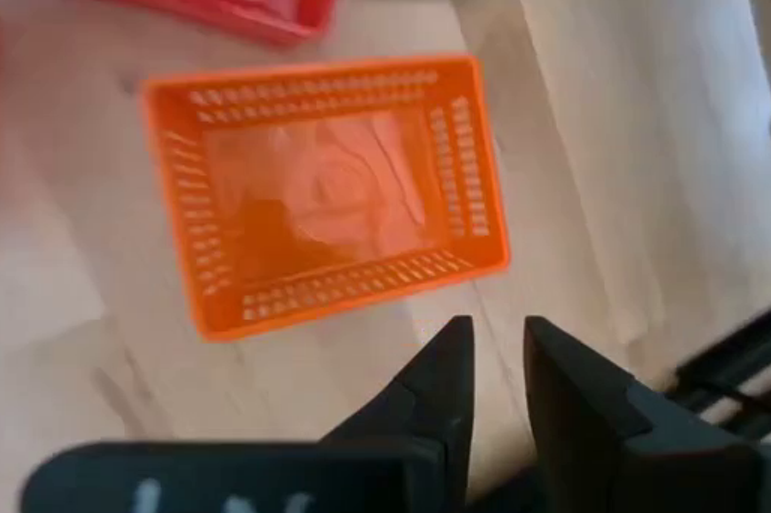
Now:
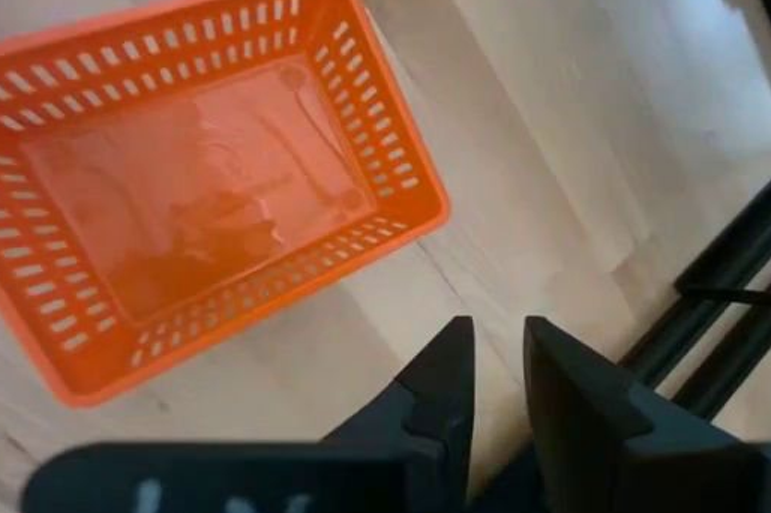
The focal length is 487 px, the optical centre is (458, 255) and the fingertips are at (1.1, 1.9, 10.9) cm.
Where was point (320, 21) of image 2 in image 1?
[444, 91]
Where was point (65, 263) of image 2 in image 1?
[211, 228]
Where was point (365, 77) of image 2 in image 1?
[469, 142]
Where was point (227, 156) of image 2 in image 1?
[341, 173]
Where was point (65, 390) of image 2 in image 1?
[203, 325]
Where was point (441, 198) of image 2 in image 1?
[505, 250]
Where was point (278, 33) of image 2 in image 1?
[408, 91]
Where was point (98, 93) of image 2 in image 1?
[270, 109]
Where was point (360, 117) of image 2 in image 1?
[454, 170]
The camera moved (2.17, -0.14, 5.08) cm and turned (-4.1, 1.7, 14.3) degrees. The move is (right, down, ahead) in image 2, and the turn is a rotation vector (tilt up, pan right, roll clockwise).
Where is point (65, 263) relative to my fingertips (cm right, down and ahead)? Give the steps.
Same point in image 1: (211, 228)
Lens distortion: small
Corrected for the turn = (211, 228) rotated by (4.1, -1.7, -14.3) degrees = (189, 257)
Shift in x = 189 - 65 = 124 px
Pixels from centre = 189 - 458 = -269 px
Depth = (focal length · move right - pixels from centre · move ahead) / shift = (487 · 2.17 - (-269) · 5.08) / 124 = (1056.79 - (-1366.52)) / 124 = 2423.31 / 124 = 19.5 cm
Right of the camera ≈ -15.9 cm
Down from the camera ≈ 0.3 cm
Offset = (right, down, depth) - fingertips = (-15.9, 0.3, 19.5) - (1.1, 1.9, 10.9) = (-17.0, -1.6, 8.6) cm
Would closing now pinch that exact spot? no
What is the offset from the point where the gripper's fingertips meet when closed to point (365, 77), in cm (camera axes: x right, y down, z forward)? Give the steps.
Same point in image 1: (469, 142)
Lens distortion: small
Corrected for the turn = (469, 142) rotated by (4.1, -1.7, -14.3) degrees = (422, 107)
Shift in x = 422 - 365 = 57 px
Pixels from centre = 422 - 458 = -36 px
Depth = (focal length · move right - pixels from centre · move ahead) / shift = (487 · 2.17 - (-36) · 5.08) / 57 = (1056.79 - (-182.88)) / 57 = 1239.67 / 57 = 21.7 cm
Right of the camera = (x - centre x) · depth / focal length = (365 - 458) · 21.7 / 487 = -4.1 cm
Down from the camera = (y - centre y) · depth / focal length = (77 - 255) · 21.7 / 487 = -7.9 cm
Offset = (right, down, depth) - fingertips = (-4.1, -7.9, 21.7) - (1.1, 1.9, 10.9) = (-5.2, -9.8, 10.8) cm
Would closing now pinch that exact spot? no
